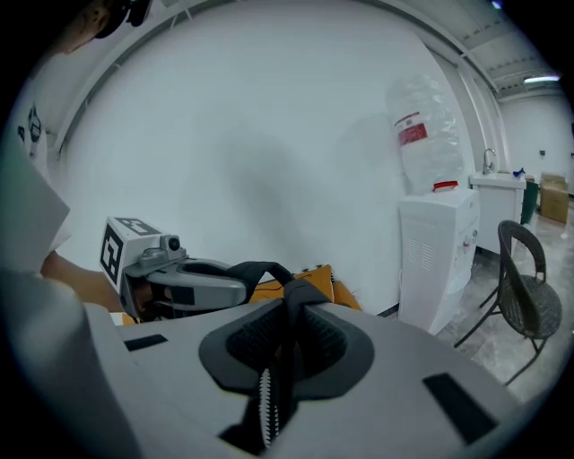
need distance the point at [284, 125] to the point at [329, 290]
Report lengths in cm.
About 67.7 centimeters.
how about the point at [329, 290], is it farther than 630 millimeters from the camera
No
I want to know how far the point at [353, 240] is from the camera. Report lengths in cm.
About 61.0 centimeters.
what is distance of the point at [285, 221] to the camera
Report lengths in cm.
Approximately 58.2 centimeters.
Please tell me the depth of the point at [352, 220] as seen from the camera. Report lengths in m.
0.589 meters, roughly.
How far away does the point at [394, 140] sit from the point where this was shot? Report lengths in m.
The camera is 0.506 meters from the point at [394, 140].
